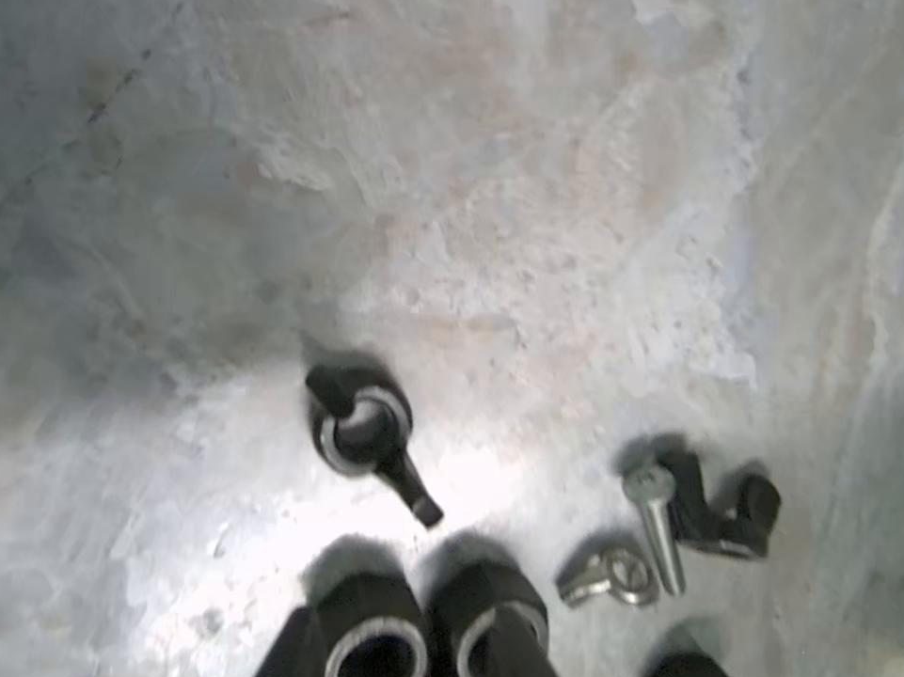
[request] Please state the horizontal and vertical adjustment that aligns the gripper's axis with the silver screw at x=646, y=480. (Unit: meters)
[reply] Right by 0.058 m; down by 0.026 m.
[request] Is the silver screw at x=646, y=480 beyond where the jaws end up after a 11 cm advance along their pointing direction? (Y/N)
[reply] N.
